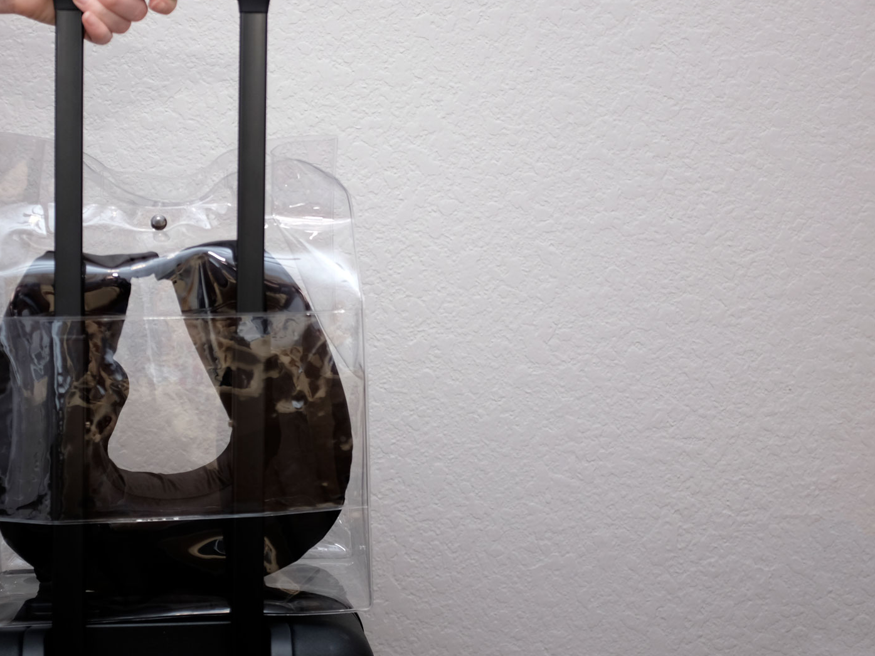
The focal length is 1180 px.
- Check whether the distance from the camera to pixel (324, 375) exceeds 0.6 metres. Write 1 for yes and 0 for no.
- 1
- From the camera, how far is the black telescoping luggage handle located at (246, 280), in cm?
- Around 88.4 centimetres.
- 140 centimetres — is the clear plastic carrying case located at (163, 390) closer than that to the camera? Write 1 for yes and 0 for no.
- 1
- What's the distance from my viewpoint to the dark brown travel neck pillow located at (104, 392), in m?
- I'd say 0.871 metres.
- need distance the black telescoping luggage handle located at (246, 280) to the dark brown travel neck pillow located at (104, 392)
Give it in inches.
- About 5.3 inches.
